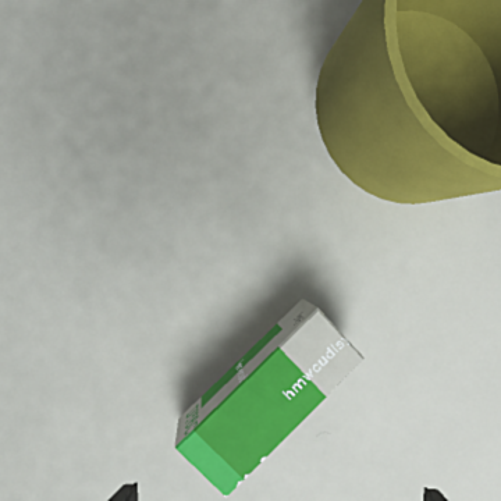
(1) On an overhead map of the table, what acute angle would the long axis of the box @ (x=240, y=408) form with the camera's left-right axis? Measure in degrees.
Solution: 43°
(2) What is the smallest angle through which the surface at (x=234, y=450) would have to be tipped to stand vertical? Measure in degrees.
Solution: 90°
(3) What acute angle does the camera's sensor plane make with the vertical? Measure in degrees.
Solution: 85°
